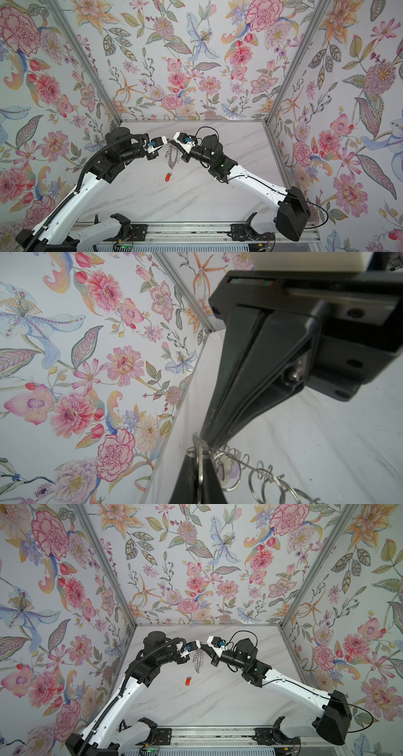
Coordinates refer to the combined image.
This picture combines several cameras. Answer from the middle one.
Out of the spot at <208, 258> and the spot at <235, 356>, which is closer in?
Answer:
spot at <235, 356>
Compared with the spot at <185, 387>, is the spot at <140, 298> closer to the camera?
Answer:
Yes.
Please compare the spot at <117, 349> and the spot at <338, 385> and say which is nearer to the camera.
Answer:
spot at <338, 385>
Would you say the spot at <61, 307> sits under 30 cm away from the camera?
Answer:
No.
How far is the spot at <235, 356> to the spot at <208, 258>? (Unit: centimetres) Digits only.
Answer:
73.6
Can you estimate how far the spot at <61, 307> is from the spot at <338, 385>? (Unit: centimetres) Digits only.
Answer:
64.7
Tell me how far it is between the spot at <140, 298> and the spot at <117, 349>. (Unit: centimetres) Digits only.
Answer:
24.1
